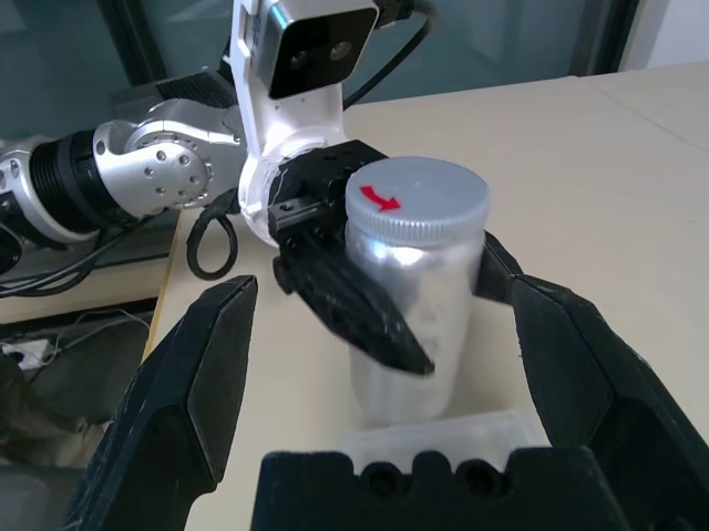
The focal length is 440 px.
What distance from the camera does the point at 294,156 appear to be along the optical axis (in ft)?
0.625

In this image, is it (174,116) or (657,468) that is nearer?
(657,468)

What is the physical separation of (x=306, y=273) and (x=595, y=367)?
9.8cm

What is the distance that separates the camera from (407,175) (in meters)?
0.152

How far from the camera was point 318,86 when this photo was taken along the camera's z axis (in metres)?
0.176

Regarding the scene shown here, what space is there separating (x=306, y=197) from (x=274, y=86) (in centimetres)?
4.2

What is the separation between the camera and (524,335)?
0.371 ft

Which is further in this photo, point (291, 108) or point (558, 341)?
point (291, 108)

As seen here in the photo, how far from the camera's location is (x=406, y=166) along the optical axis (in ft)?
0.519

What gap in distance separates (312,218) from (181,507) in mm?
106

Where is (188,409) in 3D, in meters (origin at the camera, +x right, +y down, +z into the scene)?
(-0.027, 0.025, 0.074)

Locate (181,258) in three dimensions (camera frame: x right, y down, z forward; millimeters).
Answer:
(-154, -7, 401)

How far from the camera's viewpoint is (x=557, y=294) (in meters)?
0.102

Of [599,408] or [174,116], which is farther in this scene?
[174,116]

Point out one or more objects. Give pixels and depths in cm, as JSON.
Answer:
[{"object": "whitish cylindrical plastic bottle", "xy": [412, 288], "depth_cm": 14.2}]

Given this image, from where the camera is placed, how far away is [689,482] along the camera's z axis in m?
0.063

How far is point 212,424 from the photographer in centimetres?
8.4
